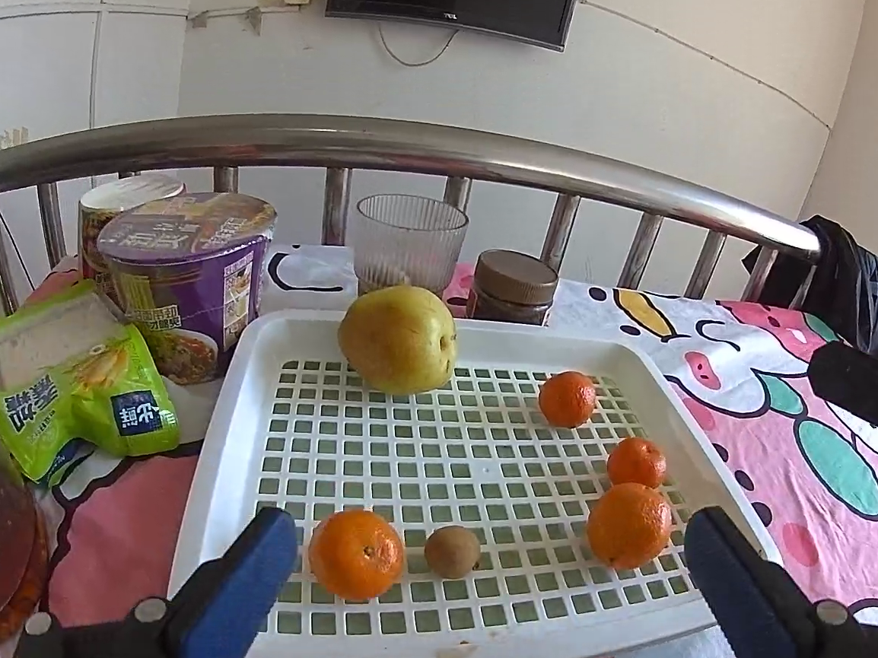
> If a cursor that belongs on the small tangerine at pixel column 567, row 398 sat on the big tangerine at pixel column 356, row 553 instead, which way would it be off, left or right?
left
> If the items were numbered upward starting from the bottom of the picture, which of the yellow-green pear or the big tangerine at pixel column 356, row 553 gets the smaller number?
the big tangerine
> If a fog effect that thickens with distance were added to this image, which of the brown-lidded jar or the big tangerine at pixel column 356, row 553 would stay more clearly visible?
the big tangerine
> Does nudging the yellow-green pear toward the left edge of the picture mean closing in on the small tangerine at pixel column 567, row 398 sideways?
no
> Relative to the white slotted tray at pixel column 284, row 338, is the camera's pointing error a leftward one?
no
